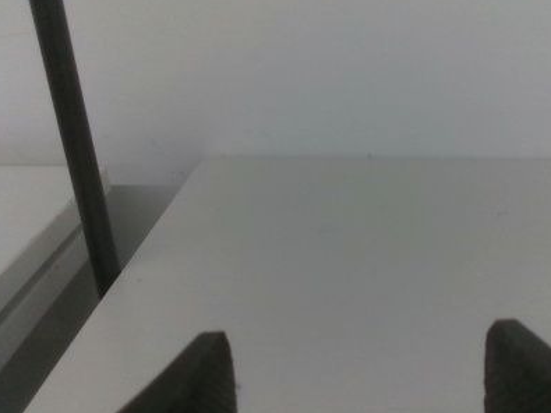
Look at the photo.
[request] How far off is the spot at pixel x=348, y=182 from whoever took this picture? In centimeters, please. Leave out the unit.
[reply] 59.1
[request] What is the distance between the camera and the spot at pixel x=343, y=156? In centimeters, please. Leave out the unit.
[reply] 63.7
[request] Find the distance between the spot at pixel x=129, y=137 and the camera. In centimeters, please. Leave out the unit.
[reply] 66.6
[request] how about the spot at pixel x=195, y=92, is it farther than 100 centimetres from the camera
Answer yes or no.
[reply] No
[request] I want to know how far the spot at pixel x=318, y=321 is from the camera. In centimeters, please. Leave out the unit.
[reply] 39.8
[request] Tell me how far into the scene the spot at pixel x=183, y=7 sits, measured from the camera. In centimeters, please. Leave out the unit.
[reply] 59.3
